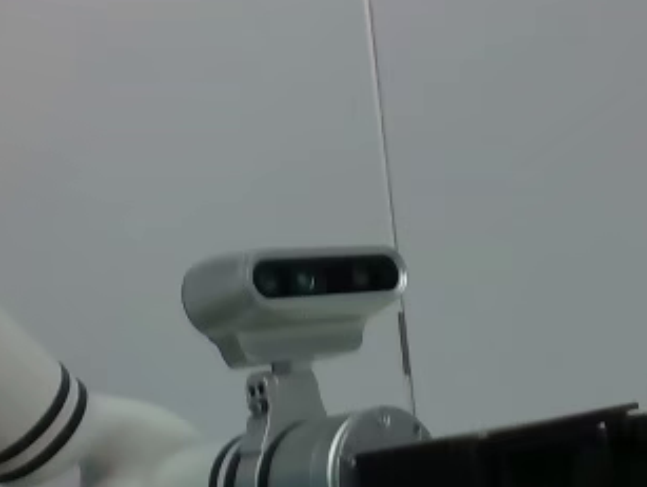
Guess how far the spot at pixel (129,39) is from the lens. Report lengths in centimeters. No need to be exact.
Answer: about 85 centimetres
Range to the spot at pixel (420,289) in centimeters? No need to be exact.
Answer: about 85 centimetres
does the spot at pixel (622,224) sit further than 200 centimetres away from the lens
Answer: no
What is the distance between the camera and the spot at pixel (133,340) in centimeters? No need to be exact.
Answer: about 85 centimetres
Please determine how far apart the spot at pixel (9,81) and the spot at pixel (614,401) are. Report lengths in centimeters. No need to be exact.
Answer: about 45 centimetres
